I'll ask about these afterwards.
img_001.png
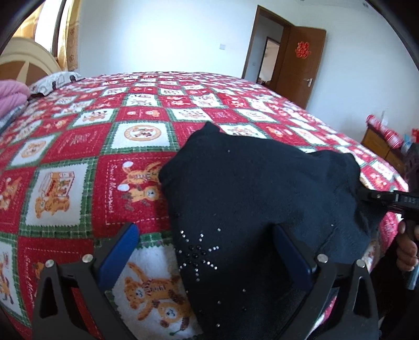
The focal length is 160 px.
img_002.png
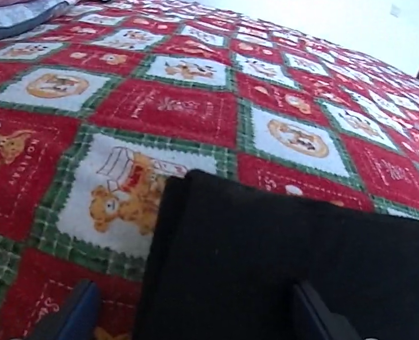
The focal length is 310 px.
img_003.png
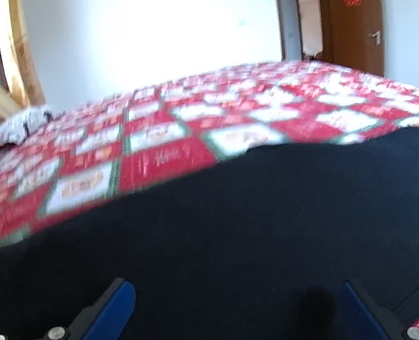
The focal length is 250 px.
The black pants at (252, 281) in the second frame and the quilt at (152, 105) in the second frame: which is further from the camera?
quilt
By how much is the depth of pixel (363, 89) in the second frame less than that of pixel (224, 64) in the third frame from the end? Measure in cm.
132.9
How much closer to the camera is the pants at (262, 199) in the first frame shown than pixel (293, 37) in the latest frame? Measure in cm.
327.2
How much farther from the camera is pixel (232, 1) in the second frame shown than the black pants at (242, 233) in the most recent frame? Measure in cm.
171.2
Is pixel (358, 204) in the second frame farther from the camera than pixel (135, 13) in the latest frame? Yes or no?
No.
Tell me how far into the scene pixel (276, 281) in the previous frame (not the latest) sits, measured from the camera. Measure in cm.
9.9
